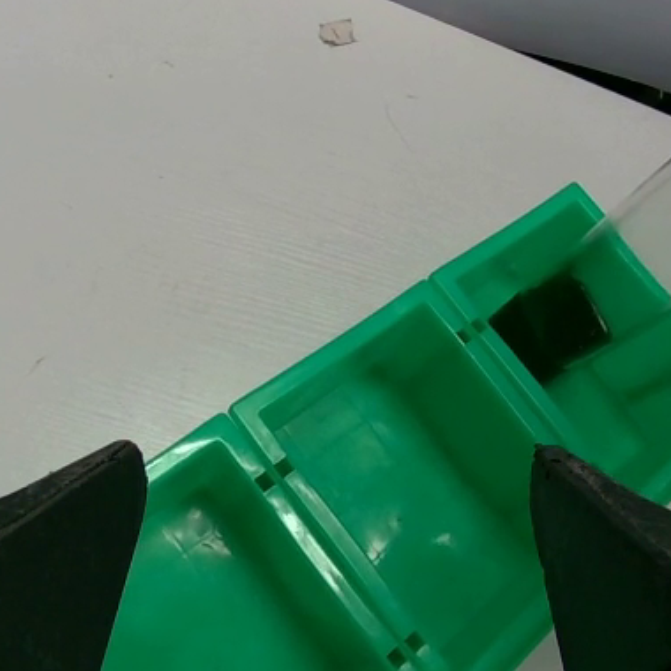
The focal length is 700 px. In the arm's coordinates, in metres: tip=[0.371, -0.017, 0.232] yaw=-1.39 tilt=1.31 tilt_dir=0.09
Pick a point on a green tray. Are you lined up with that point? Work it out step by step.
Green tray: at (334, 594)
Where the gripper would land if it went straight down: (217, 580)
Gap right in the image ~ 0.039 m
Gap up in the image ~ -0.012 m
Image right, in the arm's axes = (cos(yaw), sin(yaw)) = (cos(-1.39), sin(-1.39)) = (0.180, -0.984)
Image up, in the arm's axes = (-sin(yaw), cos(yaw)) = (0.984, 0.180)
Move = gap right * image right + gap up * image up = 0.039 * (0.180, -0.984) + (-0.012) * (0.984, 0.180) = (-0.005, -0.041) m
New position = tip + move = (0.371, -0.017) + (-0.005, -0.041) = (0.366, -0.058) m
Length of the move = sqrt((-0.005)**2 + (-0.041)**2) = 0.041 m
Lined up (within 0.02 m)? 0.041 >= 0.02, so no
